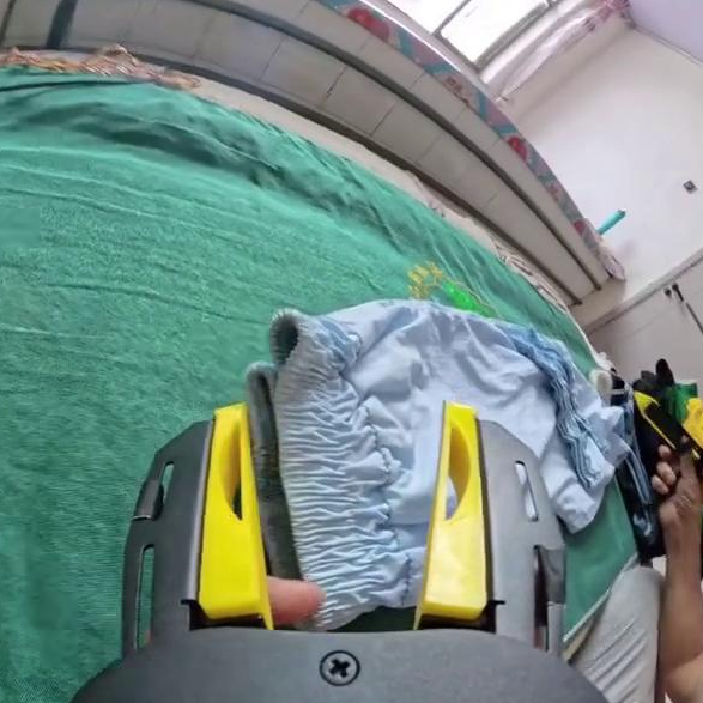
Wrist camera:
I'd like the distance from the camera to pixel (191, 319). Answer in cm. The camera is 33.7 centimetres from pixel (191, 319).
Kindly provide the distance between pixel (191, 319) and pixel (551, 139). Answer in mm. Roughly 5521 millimetres in a straight line.
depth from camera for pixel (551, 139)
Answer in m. Approximately 3.863 metres.
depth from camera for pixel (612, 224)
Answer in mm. Maybe 3067 millimetres.
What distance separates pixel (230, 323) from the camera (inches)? Around 14.4 inches.
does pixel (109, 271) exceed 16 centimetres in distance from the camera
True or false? true
